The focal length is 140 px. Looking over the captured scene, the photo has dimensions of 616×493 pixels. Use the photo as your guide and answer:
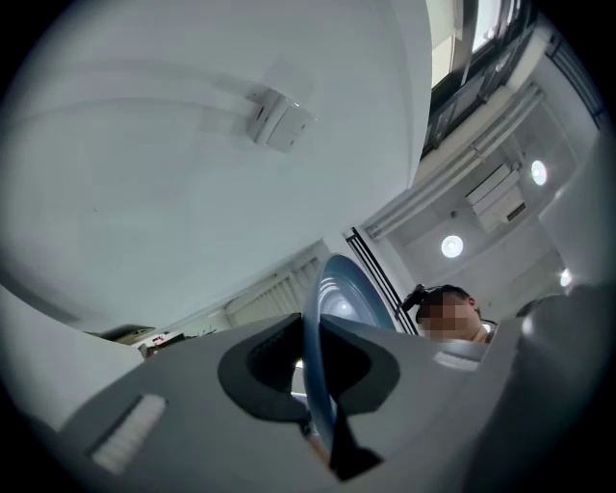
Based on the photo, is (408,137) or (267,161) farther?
(408,137)

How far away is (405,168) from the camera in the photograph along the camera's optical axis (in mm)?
948

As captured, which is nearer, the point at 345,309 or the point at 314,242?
the point at 345,309

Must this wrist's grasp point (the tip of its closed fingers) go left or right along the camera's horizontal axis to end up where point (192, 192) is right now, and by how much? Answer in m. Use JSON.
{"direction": "left", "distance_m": 0.223}

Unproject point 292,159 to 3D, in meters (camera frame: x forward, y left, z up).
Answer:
(0.320, 0.028, 0.202)

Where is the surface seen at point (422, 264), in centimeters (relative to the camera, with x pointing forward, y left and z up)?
(322.1, -314.4, -55.8)

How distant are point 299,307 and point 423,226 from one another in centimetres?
350.6

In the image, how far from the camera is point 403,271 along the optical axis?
319.6cm

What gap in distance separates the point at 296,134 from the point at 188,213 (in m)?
0.276

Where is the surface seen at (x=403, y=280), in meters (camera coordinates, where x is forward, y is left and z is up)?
(3.216, -2.546, -0.953)

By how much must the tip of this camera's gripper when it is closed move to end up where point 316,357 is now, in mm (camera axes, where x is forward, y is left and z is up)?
(-30, 0, -21)

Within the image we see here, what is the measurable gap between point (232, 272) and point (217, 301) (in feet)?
3.604

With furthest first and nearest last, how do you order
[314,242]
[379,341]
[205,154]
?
1. [314,242]
2. [205,154]
3. [379,341]

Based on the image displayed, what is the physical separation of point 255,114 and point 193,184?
164 millimetres

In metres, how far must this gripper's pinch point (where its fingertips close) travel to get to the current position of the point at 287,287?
2.602

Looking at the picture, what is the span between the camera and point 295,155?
12.36 inches

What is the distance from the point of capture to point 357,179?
674mm

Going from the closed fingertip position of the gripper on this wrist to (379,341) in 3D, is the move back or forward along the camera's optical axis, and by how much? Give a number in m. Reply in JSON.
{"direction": "back", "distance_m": 0.050}

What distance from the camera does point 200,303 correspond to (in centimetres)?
114.6

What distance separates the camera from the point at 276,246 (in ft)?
3.029

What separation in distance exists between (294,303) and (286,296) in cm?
21.2

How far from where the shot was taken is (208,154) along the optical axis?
191mm

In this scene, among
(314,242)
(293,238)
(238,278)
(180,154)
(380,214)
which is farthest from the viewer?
(380,214)

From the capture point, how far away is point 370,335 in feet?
0.221

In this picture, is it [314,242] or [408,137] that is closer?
[408,137]

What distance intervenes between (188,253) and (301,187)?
42.8cm

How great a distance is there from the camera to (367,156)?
0.498m
